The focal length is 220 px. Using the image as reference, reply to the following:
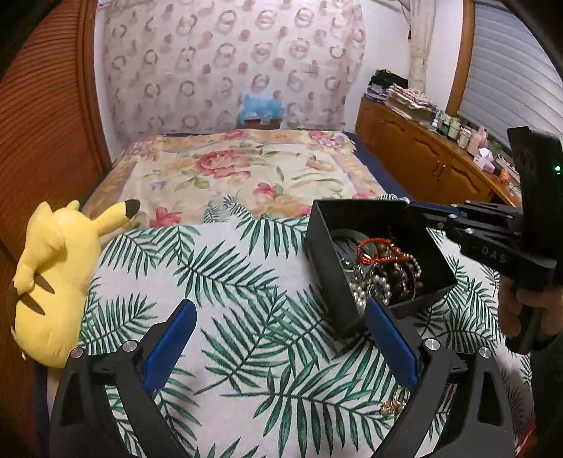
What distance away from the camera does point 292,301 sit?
0.20 metres

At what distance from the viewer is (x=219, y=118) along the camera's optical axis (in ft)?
5.40

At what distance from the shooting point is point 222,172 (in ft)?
2.86

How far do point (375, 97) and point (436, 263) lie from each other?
6.732 feet

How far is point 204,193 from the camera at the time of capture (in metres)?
0.75

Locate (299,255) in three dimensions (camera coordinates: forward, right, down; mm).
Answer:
(243, 21, 17)

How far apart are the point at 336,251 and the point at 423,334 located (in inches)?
5.69

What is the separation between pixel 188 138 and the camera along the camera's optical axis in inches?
42.54

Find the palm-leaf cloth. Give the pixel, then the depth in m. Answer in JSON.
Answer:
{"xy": [228, 282], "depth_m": 0.211}

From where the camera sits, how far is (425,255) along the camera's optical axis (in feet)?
0.69

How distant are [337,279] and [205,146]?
111.7cm

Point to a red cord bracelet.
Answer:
[374,252]

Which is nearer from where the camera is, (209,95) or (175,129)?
(209,95)

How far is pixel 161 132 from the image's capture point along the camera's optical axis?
5.167ft

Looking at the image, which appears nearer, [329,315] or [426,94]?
[329,315]

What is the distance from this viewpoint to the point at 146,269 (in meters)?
0.21

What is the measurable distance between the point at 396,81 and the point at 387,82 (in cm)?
9.5

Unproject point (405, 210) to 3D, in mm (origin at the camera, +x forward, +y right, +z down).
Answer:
(174, 114, -27)

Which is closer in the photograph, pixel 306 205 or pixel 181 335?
pixel 181 335
